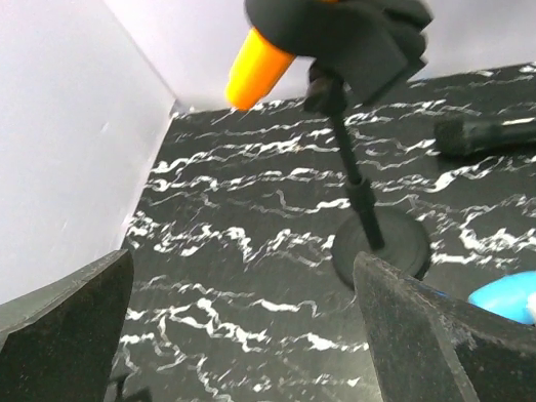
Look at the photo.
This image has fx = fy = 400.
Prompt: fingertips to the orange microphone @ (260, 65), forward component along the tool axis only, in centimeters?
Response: 14cm

